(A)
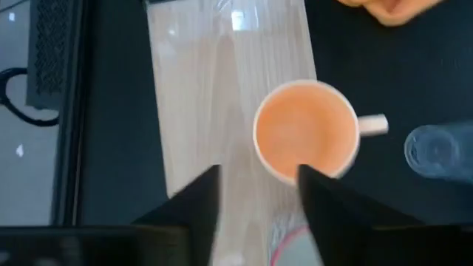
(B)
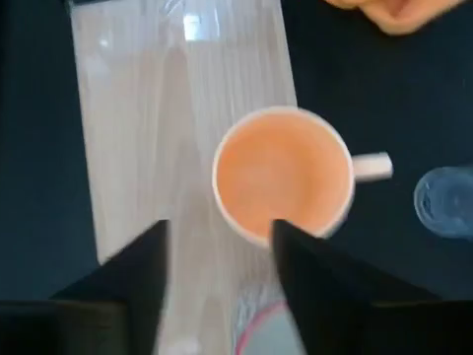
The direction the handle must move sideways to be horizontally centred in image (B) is left.
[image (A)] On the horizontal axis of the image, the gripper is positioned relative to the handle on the left.
